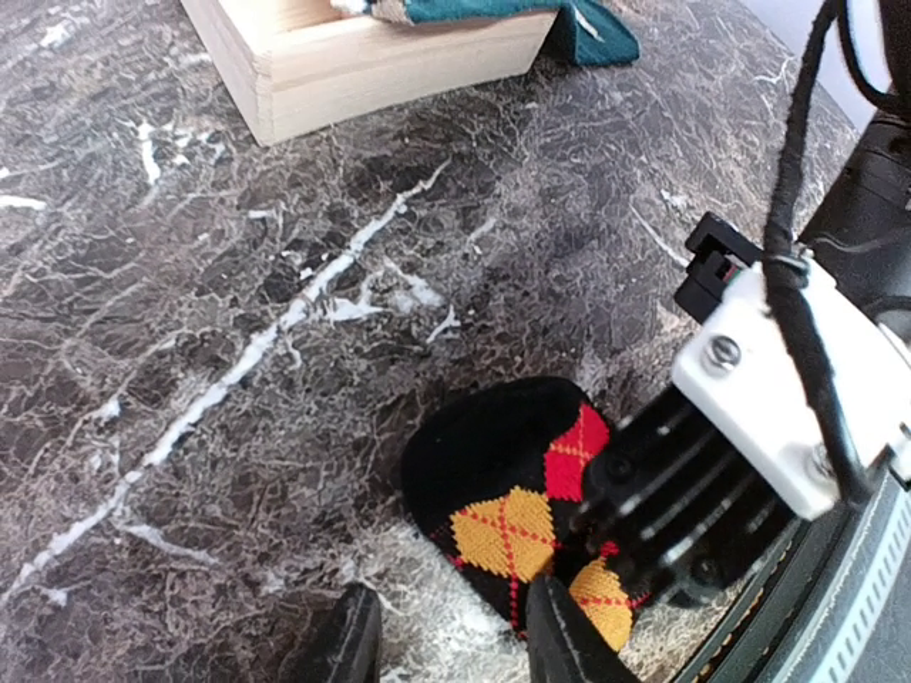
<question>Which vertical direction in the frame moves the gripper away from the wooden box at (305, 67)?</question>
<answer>Down</answer>
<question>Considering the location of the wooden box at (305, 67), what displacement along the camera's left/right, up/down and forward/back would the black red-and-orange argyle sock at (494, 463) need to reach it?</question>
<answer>7.0 cm to the left / 14.5 cm up / 0.5 cm forward</answer>
